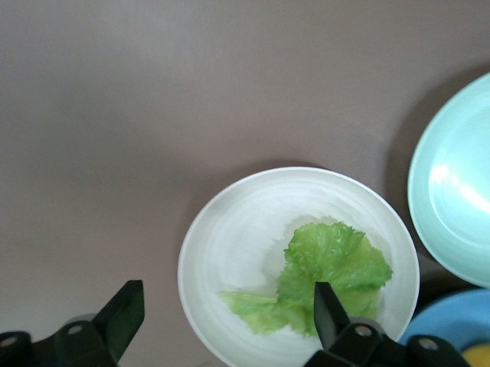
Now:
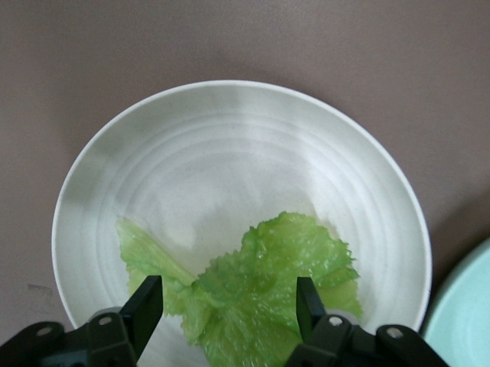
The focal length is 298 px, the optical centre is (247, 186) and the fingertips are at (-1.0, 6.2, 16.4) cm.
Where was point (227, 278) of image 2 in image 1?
[291, 284]
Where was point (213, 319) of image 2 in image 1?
[307, 313]
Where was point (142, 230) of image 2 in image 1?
[233, 291]
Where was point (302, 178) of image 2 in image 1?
[293, 205]
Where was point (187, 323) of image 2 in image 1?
[294, 325]
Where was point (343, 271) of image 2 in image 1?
[353, 236]
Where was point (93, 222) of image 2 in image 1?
[206, 305]
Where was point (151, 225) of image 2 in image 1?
[237, 285]
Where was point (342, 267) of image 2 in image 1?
[351, 235]
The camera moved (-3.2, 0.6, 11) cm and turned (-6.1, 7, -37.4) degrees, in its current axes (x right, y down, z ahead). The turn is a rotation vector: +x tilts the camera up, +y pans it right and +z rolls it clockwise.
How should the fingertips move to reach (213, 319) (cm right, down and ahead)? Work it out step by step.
Match in image 1: (307, 313)
Lens distortion: small
Without the rotation = (307, 313) rotated by (6.1, -7, 37.4) degrees = (195, 277)
Parallax in y = 277 - 319 = -42 px
Pixels from centre = 277 - 186 = 91 px
Depth = (focal length * move down - pixels from centre * move ahead) / parallax = (298 * 0.6 - 91 * 11) / (-42) = (178.8 - 1001) / (-42) = -822.2 / (-42) = 19.6 cm
Right of the camera = (x - centre x) * depth / focal length = (213 - 247) * 19.6 / 298 = -2.2 cm
Down from the camera = (y - centre y) * depth / focal length = (319 - 186) * 19.6 / 298 = 8.7 cm
Offset = (right, down, depth) - fingertips = (-2.2, 8.7, 19.6) - (-1.0, 6.2, 16.4) = (-1.2, 2.5, 3.2) cm
Would the fingertips close on that exact spot? no
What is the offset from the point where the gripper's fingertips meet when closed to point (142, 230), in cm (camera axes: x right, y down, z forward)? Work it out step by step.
Match in image 1: (233, 291)
Lens distortion: small
Without the rotation = (233, 291) rotated by (6.1, -7, 37.4) degrees = (148, 220)
Parallax in y = 220 - 230 = -10 px
Pixels from centre = 220 - 186 = 34 px
Depth = (focal length * move down - pixels from centre * move ahead) / parallax = (298 * 0.6 - 34 * 11) / (-10) = (178.8 - 374) / (-10) = -195.2 / (-10) = 19.5 cm
Right of the camera = (x - centre x) * depth / focal length = (142 - 247) * 19.5 / 298 = -6.9 cm
Down from the camera = (y - centre y) * depth / focal length = (230 - 186) * 19.5 / 298 = 2.9 cm
Offset = (right, down, depth) - fingertips = (-6.9, 2.9, 19.5) - (-1.0, 6.2, 16.4) = (-5.9, -3.3, 3.1) cm
Would the fingertips close on that exact spot? no
